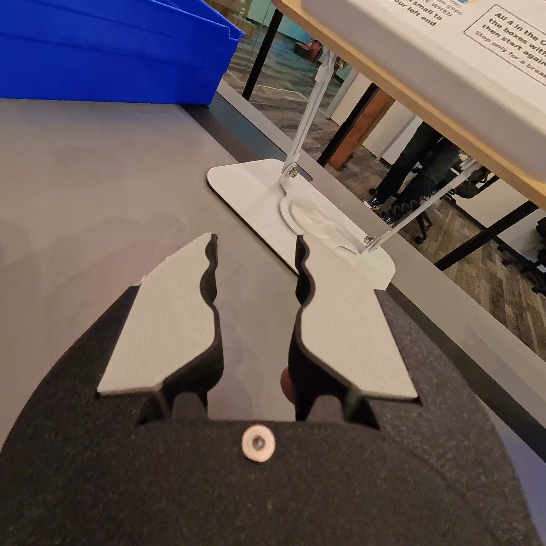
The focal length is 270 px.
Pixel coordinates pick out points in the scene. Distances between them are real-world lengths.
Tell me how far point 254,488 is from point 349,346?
0.040m

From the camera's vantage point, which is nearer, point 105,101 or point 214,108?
point 105,101

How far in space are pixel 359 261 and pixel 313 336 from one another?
0.262m

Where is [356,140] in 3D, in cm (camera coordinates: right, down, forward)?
(73.8, -119.1, 238.2)

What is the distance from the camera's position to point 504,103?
0.157 metres

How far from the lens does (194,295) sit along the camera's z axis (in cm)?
8.6

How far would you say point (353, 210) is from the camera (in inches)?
16.33

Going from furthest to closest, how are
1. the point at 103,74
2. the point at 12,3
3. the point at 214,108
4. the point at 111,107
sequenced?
the point at 214,108, the point at 111,107, the point at 103,74, the point at 12,3

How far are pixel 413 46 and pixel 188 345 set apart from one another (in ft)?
0.716

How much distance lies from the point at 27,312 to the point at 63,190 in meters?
0.101

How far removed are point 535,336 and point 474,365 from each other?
2.898 m

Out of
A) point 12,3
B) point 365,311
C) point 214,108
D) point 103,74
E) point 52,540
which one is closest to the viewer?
point 52,540

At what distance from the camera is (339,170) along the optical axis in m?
2.651

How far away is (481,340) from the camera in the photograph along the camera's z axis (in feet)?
1.161

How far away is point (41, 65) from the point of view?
20.8 centimetres

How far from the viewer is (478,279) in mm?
2619

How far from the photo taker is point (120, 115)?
0.895ft

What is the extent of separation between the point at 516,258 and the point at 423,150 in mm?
2575

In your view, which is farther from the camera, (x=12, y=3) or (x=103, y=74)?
(x=103, y=74)

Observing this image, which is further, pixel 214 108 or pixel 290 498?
pixel 214 108

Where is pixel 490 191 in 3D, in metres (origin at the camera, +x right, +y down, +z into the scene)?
(2.705, -1.046, 3.493)

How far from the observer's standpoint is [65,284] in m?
0.151

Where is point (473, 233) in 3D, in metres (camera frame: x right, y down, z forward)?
(2.504, -0.520, 3.532)
